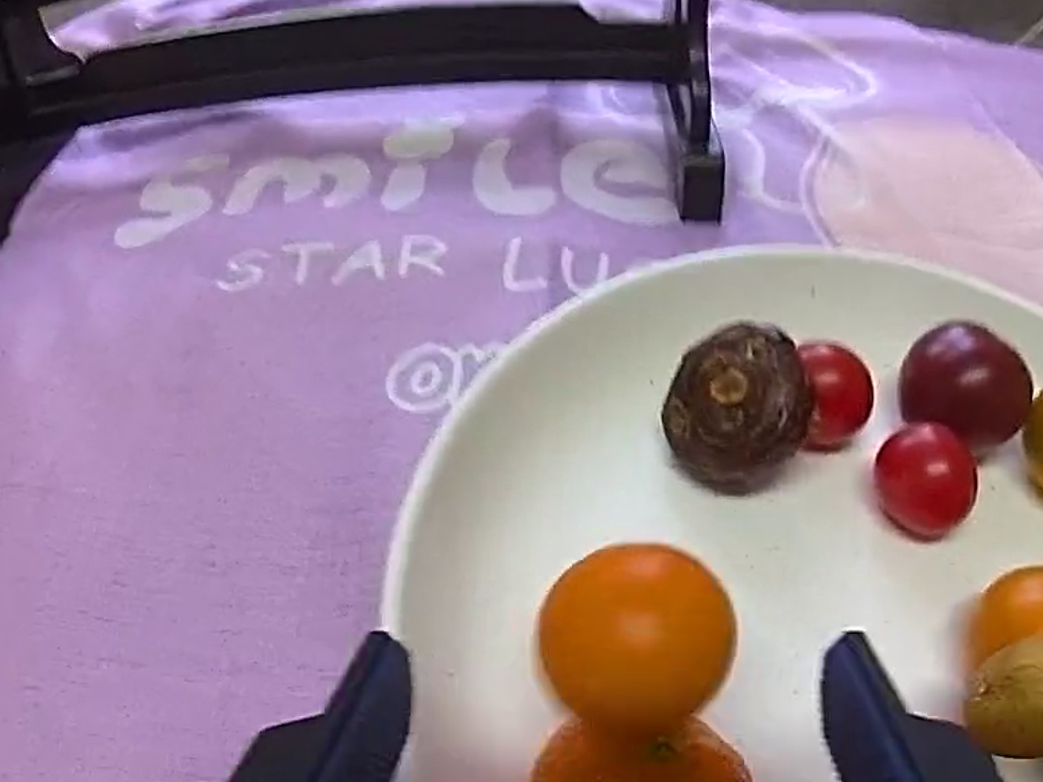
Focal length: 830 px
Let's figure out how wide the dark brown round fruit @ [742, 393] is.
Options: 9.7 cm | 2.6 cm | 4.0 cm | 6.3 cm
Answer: 4.0 cm
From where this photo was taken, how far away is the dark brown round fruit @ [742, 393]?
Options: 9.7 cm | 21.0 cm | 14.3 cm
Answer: 21.0 cm
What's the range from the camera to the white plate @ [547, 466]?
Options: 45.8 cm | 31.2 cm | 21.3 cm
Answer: 21.3 cm
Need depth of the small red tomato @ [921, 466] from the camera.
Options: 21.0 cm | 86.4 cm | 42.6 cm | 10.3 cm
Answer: 21.0 cm
